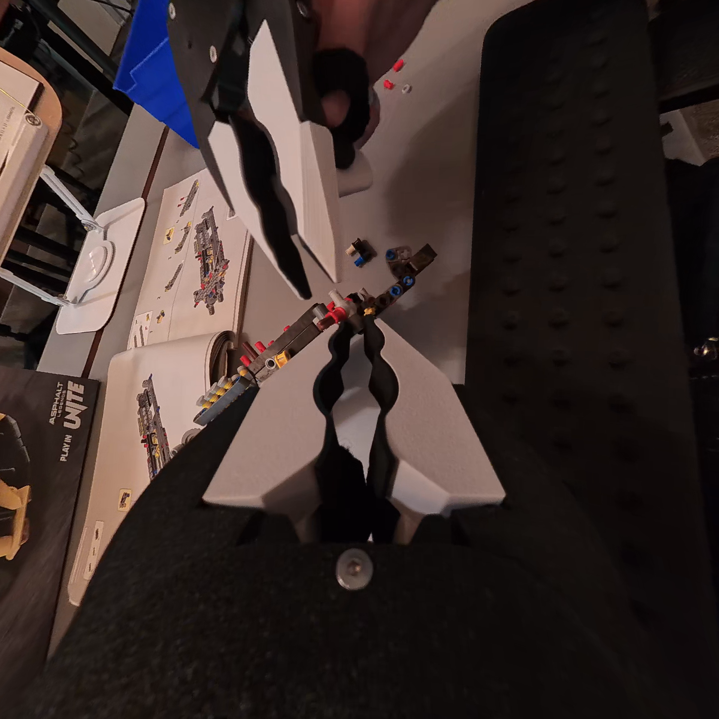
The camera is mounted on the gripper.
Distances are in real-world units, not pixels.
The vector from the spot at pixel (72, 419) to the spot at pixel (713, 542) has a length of 56 centimeters.
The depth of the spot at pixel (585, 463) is 15 centimeters.
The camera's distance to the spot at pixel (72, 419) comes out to 36 centimeters.
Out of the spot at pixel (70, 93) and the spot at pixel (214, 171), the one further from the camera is the spot at pixel (70, 93).
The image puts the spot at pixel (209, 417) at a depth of 20 centimeters.
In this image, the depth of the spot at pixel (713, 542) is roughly 14 centimeters.
